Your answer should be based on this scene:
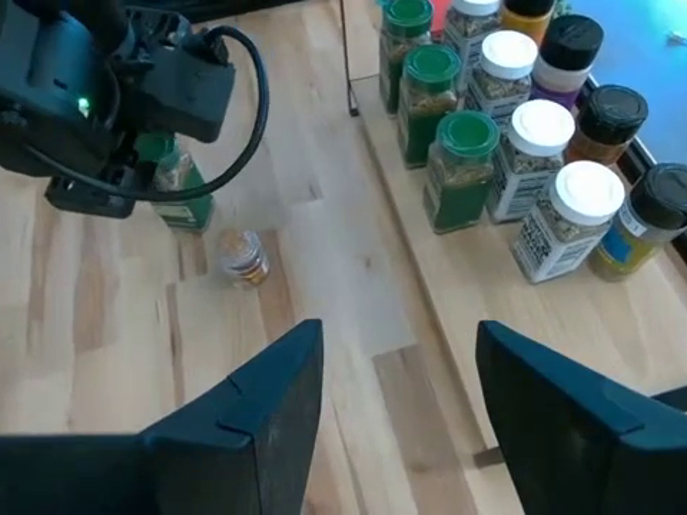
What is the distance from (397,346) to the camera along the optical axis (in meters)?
0.415

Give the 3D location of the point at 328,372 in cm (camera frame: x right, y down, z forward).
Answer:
(-1.3, 10.1, 40.9)

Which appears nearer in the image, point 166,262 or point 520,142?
point 520,142

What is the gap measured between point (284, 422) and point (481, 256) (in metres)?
0.356

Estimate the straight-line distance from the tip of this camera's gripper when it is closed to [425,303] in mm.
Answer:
330

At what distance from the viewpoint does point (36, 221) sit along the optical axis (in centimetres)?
51.1

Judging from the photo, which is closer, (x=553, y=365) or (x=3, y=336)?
(x=553, y=365)

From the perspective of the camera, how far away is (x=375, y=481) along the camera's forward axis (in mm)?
366

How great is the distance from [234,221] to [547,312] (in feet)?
1.038

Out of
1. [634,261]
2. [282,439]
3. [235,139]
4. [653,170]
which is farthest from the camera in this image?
[235,139]

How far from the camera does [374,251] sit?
462mm

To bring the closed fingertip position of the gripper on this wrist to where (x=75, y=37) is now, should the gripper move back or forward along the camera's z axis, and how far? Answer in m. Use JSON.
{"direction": "forward", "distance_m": 0.128}

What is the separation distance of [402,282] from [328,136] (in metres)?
0.203

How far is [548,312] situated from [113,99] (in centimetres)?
34.4

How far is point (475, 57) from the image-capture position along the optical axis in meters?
0.440

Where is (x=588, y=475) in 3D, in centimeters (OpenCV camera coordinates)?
(3.4, 3.0, 6.2)

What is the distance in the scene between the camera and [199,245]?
0.481 m

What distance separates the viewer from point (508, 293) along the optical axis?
1.256 feet

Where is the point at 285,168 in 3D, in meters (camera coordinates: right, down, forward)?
(-0.064, -0.099, 0.519)

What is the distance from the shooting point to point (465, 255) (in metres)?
0.403

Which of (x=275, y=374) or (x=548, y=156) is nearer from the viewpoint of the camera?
(x=275, y=374)

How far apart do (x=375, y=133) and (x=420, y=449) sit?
303 mm

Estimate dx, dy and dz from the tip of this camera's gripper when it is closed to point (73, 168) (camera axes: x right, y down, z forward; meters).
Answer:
(-0.161, -0.067, 0.147)

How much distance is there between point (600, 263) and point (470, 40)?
23.4 centimetres

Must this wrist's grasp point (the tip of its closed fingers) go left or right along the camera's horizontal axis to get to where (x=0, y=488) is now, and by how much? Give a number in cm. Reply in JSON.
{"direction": "left", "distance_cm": 4.1}

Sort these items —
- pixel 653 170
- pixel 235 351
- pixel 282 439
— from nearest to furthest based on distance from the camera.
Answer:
pixel 282 439
pixel 653 170
pixel 235 351

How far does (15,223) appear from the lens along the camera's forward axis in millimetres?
511
